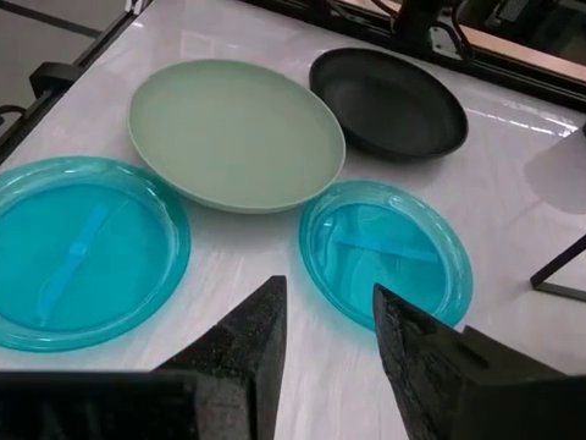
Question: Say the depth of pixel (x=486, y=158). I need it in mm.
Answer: About 476 mm

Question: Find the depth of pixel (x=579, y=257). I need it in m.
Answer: About 0.408 m

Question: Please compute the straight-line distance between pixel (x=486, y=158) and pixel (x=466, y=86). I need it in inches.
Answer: About 6.1 in

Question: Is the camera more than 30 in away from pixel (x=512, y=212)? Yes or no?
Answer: No

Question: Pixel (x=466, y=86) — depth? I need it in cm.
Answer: About 57.3 cm

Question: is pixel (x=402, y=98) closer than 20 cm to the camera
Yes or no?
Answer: No

